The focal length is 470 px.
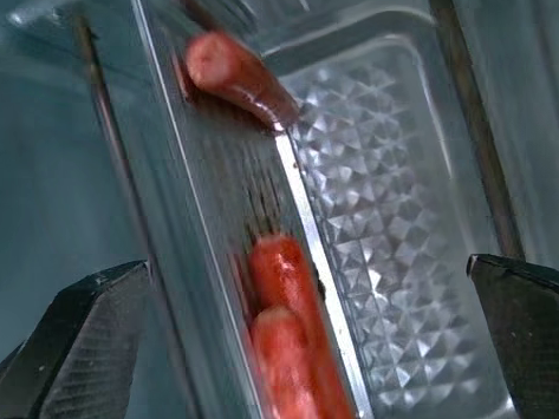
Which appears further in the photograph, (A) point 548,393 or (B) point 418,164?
(B) point 418,164

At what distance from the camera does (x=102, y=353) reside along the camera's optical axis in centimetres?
7.0

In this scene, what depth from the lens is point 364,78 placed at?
13.14 inches

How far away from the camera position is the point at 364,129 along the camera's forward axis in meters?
0.335

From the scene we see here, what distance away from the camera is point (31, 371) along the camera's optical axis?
6.0 centimetres

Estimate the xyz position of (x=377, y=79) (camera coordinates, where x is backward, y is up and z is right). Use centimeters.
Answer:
(-33.3, 9.0, 6.8)

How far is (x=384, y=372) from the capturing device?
325 mm

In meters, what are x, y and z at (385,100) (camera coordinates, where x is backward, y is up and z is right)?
(-0.332, 0.075, 0.073)

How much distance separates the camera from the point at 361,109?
13.21 inches

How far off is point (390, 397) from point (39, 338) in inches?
11.96

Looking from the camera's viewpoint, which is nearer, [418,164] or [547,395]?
[547,395]

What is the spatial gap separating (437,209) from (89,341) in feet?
0.955

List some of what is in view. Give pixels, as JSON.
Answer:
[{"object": "sausages", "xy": [297, 400]}]

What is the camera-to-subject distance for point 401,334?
0.325 metres

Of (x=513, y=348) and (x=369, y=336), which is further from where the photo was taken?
(x=369, y=336)

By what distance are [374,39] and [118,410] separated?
1.008 ft

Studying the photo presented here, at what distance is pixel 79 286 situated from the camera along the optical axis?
8.0 centimetres

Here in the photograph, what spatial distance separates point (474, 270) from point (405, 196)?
9.06 inches
